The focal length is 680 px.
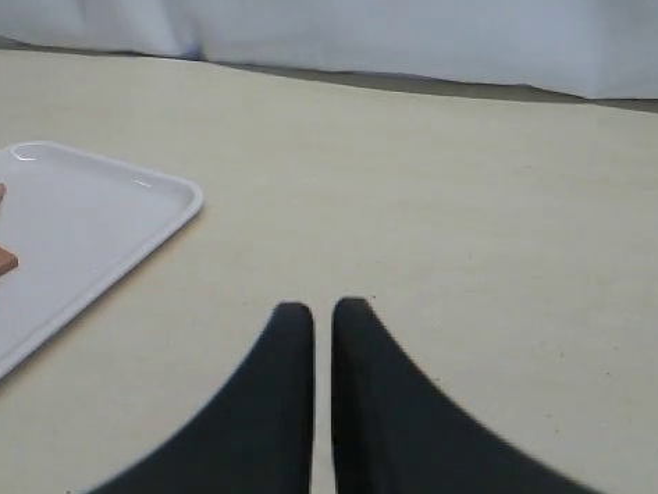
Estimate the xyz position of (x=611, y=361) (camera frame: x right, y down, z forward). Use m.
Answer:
(0.153, 0.061, 0.389)

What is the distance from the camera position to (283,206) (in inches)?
19.87

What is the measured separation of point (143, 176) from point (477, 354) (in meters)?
0.283

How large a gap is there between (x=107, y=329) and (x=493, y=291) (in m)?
0.233

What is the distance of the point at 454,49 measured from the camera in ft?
2.135

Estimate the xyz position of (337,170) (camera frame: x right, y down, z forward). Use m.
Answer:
(0.007, -0.062, 0.549)

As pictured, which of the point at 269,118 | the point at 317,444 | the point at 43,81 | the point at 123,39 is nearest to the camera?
the point at 317,444

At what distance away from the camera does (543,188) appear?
535 millimetres

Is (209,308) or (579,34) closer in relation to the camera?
(209,308)

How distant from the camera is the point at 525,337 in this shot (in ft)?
1.319

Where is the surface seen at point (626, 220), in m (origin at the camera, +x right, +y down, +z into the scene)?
(0.211, -0.020, 0.502)

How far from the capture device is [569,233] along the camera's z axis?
0.487m

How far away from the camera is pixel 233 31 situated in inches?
27.79

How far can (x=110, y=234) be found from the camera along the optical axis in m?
0.469

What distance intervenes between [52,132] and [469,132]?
37.0 cm

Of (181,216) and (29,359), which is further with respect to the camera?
(181,216)

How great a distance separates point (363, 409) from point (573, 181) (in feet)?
1.649

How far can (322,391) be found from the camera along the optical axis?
4.61 inches

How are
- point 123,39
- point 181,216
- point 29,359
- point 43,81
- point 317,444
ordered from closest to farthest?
1. point 317,444
2. point 29,359
3. point 181,216
4. point 43,81
5. point 123,39

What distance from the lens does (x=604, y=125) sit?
624 mm

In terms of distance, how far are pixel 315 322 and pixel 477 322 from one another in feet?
1.043

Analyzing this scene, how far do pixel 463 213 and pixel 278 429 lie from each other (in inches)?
17.38

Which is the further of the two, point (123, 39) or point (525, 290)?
point (123, 39)
